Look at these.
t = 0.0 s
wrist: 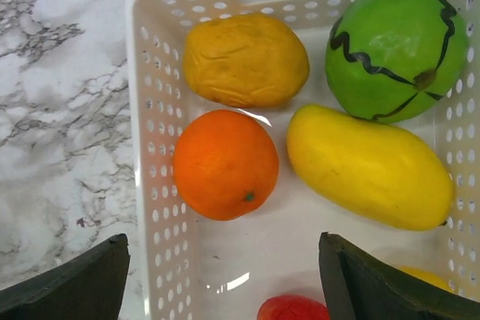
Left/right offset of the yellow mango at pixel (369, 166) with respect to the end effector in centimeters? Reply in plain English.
Close to 8.6 cm right.

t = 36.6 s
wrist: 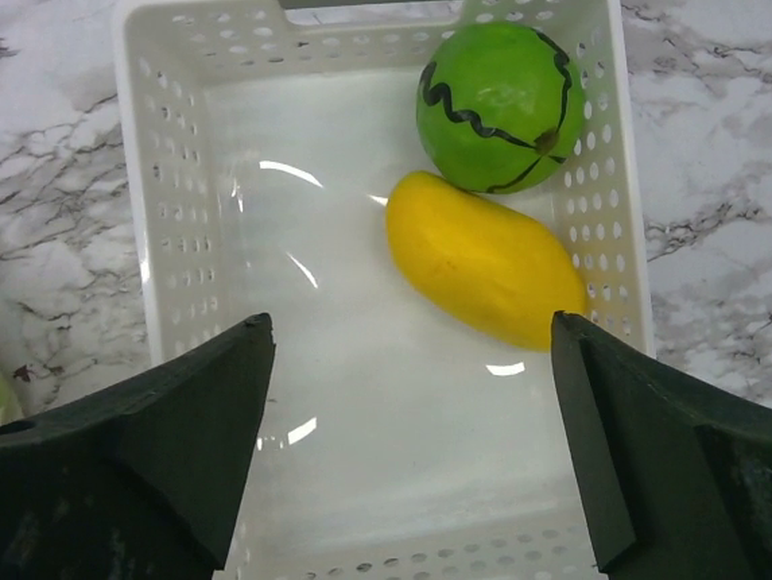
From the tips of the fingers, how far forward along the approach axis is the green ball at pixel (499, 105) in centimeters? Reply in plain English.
The green ball at pixel (499, 105): 11.2 cm.

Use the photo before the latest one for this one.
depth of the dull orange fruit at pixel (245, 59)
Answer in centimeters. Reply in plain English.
I'd estimate 23.0 cm.

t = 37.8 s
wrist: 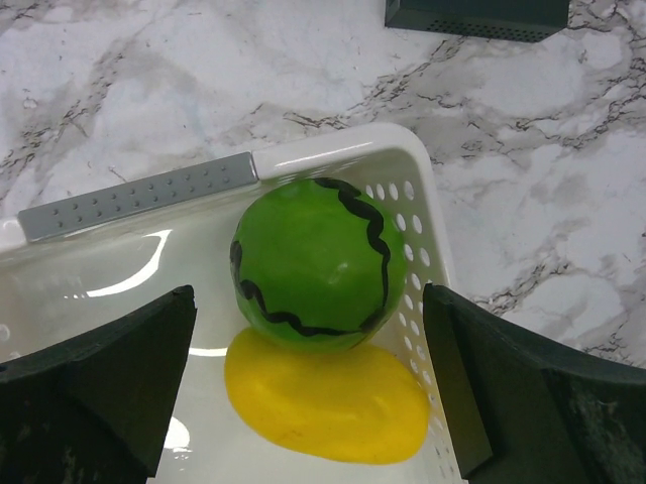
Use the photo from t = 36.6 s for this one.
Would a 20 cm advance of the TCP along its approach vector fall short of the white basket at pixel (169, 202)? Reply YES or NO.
NO

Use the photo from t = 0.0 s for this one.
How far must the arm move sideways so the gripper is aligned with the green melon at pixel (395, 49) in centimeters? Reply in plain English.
Best guess: 8.9 cm right.

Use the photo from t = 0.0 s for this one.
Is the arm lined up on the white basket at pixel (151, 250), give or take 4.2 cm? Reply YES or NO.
NO

